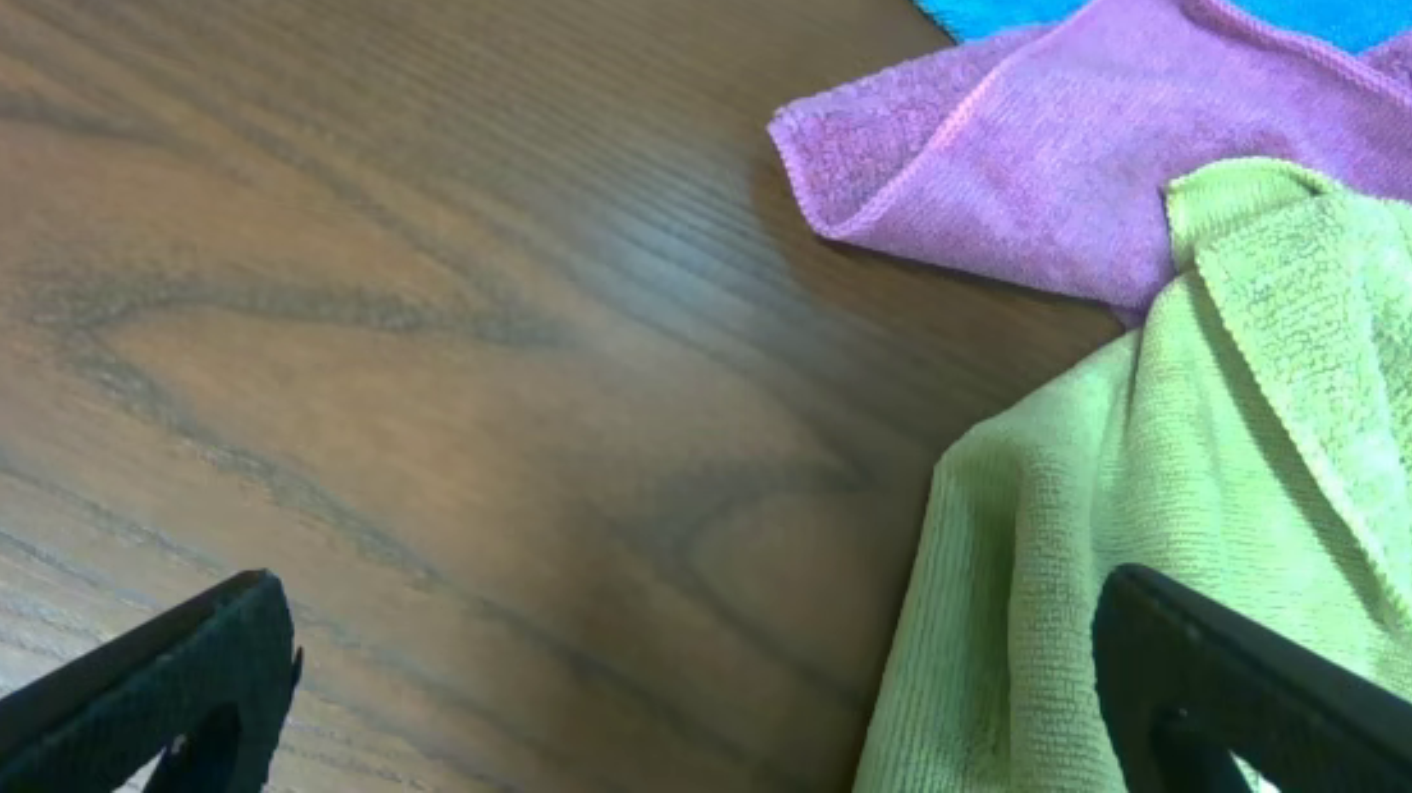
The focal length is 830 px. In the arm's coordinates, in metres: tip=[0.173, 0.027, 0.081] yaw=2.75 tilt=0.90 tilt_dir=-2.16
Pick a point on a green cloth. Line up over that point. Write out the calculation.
Green cloth: at (1259, 456)
Where the gripper would land: (575, 675)
Offset right in the image ≈ 0.151 m
Offset up in the image ≈ 0.047 m
Image right, in the arm's axes = (cos(yaw), sin(yaw)) = (cos(2.75), sin(2.75)) = (-0.924, 0.382)
Image up, in the arm's axes = (-sin(yaw), cos(yaw)) = (-0.382, -0.924)
Move = offset right · image right + offset up · image up = 0.151 · (-0.924, 0.382) + 0.047 · (-0.382, -0.924) = (-0.157, 0.014) m
Target = tip + move = (0.173, 0.027) + (-0.157, 0.014) = (0.016, 0.041) m
Distance to move = √((-0.157)² + 0.014²) = 0.158 m
Already lined up (within 0.02 m)? 0.158 ≥ 0.02, so no
